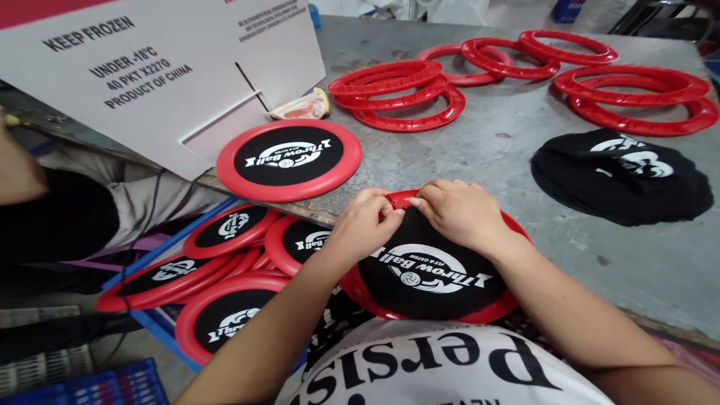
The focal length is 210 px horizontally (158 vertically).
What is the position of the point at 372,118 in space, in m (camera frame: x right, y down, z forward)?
(0.034, -0.267, 0.526)

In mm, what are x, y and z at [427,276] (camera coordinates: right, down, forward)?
(100, 147, 294)

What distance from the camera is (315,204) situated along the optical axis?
16.22 inches

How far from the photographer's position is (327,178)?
1.397 feet

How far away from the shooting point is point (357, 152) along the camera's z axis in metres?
0.458

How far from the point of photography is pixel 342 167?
17.11 inches

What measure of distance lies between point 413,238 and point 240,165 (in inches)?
15.75

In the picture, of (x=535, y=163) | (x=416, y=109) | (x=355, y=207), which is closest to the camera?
(x=355, y=207)

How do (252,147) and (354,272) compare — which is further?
(252,147)

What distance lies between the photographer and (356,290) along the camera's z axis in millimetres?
347

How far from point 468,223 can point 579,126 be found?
0.525 m

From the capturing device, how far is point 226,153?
48.1 cm

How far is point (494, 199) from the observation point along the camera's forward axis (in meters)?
0.236

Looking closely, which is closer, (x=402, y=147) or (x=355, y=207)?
(x=355, y=207)

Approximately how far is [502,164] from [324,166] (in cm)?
36.8

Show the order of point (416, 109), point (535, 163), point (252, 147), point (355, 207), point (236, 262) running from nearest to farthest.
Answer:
point (355, 207)
point (535, 163)
point (252, 147)
point (416, 109)
point (236, 262)

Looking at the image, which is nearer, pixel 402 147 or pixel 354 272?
pixel 354 272

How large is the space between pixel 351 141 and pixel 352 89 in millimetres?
181

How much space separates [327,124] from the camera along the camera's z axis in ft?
1.573

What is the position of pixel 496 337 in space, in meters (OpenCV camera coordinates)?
(0.125, 0.163, 0.168)

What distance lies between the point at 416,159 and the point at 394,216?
24.4 cm

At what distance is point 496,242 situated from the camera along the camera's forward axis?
197 mm

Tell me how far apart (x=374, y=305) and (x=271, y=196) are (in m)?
0.321
